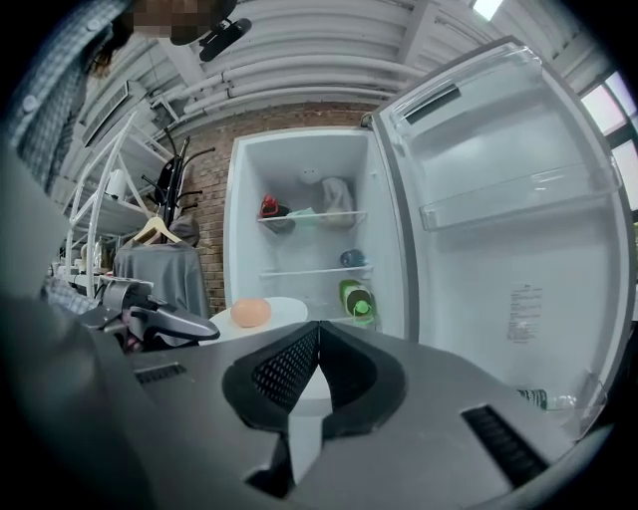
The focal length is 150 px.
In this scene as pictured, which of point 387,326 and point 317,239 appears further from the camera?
point 317,239

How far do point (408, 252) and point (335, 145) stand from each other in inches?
16.25

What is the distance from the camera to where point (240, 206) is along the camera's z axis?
0.40m

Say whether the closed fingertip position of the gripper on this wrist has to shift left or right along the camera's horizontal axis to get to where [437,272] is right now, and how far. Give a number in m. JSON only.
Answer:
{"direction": "right", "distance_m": 0.228}

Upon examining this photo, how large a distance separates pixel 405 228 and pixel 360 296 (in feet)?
0.86

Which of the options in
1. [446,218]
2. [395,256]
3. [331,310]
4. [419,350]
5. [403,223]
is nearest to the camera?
[419,350]

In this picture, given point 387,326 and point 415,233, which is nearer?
point 415,233

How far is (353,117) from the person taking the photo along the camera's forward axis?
103.2cm

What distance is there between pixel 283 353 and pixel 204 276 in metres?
1.15

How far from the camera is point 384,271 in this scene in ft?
1.44

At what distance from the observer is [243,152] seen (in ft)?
1.32

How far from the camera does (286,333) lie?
0.09 m

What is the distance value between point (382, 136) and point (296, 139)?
26.0 centimetres

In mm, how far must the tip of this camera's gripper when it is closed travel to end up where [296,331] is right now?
18

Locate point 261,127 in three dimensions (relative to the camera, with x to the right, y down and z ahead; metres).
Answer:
(-0.494, -1.063, 1.020)

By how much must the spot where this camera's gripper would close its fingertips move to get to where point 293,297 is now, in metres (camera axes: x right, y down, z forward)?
(-0.131, 0.183, 0.662)

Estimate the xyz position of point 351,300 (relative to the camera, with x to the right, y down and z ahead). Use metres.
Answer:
(0.103, 0.158, 0.481)

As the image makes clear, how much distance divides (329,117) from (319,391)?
1687 mm

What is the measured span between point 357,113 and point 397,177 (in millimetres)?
1288

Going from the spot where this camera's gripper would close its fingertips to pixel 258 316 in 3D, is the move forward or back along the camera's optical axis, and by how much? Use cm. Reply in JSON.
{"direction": "forward", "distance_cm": 6.5}

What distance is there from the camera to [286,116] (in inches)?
40.62

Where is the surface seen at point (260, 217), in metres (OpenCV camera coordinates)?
(-0.227, -0.133, 0.550)

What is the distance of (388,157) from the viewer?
13.00 inches

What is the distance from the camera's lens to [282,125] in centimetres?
102.1

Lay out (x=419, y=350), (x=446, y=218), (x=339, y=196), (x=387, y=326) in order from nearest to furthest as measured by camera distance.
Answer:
(x=419, y=350), (x=446, y=218), (x=387, y=326), (x=339, y=196)

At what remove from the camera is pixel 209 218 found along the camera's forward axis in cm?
93.9
